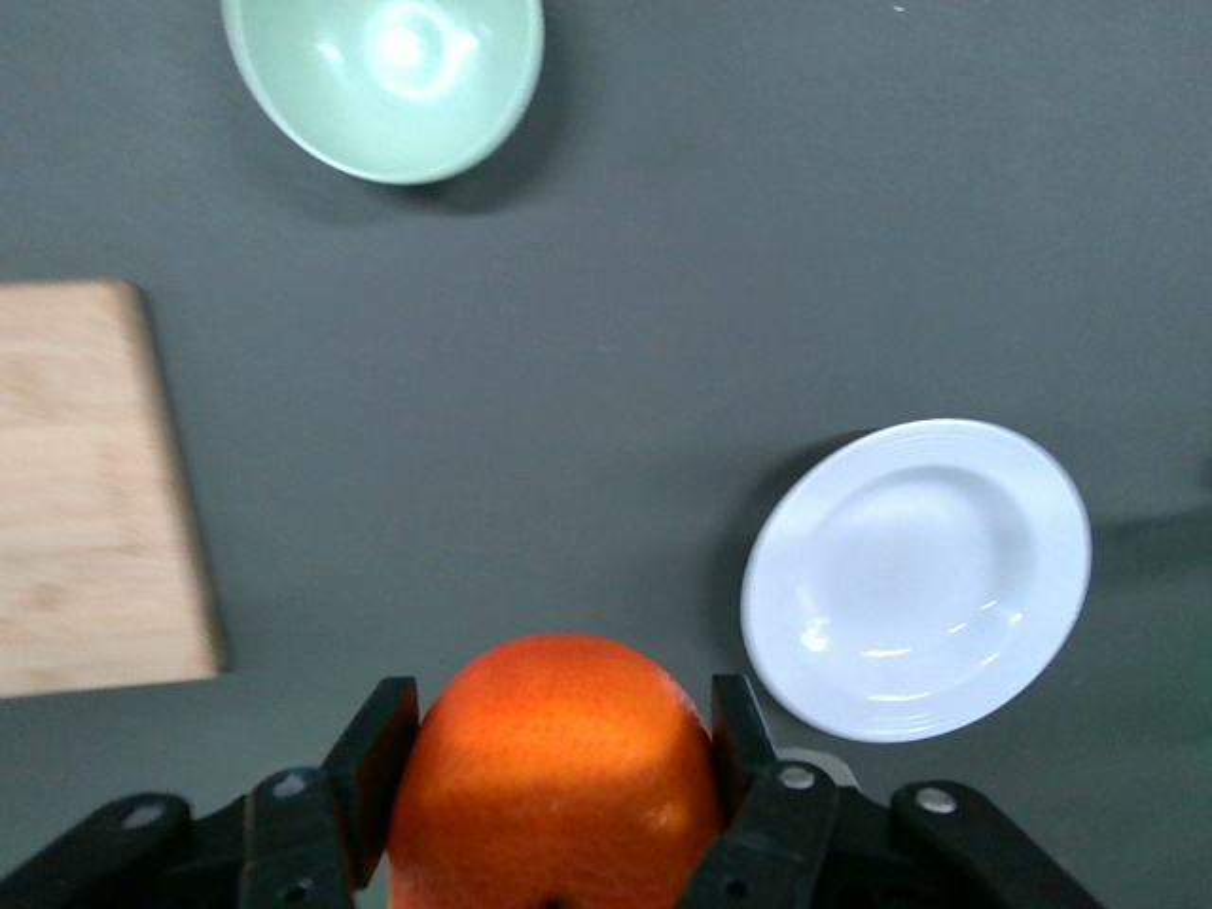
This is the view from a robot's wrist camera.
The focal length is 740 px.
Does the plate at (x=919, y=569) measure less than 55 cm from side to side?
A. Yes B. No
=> A
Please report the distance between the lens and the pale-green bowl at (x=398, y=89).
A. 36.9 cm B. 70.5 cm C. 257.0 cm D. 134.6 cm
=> A
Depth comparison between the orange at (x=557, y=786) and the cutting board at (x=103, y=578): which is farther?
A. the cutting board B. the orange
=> A
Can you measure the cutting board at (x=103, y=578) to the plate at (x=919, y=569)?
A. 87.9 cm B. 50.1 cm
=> B
